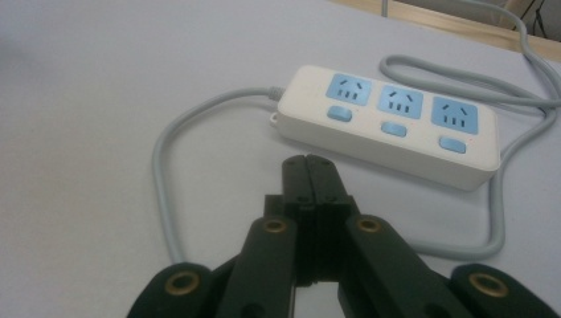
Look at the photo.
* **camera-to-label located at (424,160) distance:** label not visible
